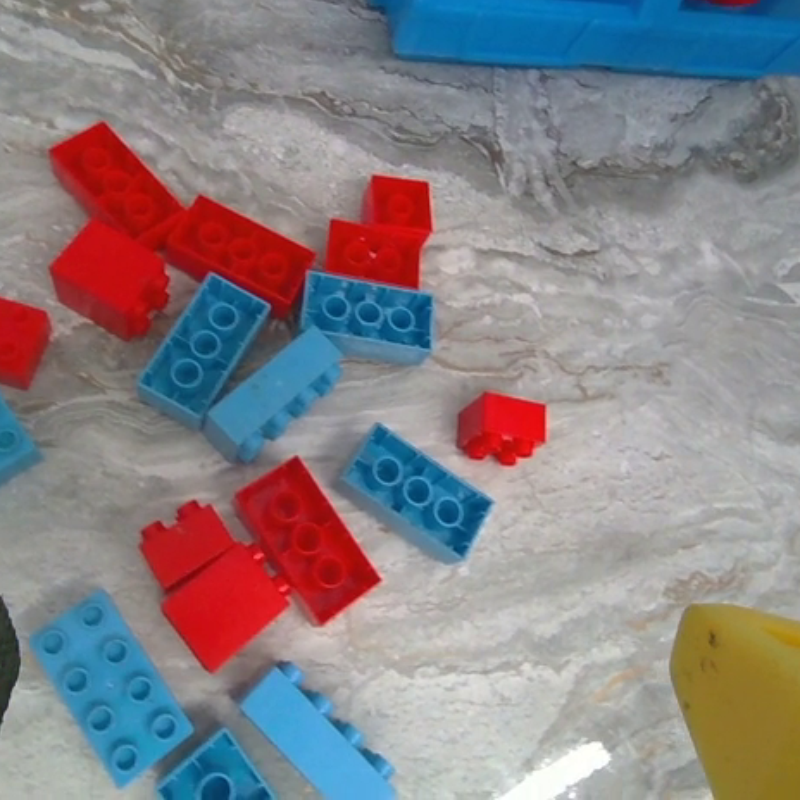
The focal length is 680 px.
Q: Figure out the length of the long light blue plastic brick near [390, 480]. Use cm. Leave out the unit.
A: 6.3
Q: Does the long light blue plastic brick near [390, 480] measure wider than 7 centimeters across? (Y/N)
A: N
Q: what length is the light blue lego near [121, 704]
Use cm. Leave out the unit.
A: 6.2
Q: Distance of the long light blue plastic brick near [390, 480] from the lens? Use cm. Leave out the unit.
A: 30.0
Q: Please report the distance between the lens and the light blue lego near [121, 704]. Use cm. Leave out the unit.
A: 24.6
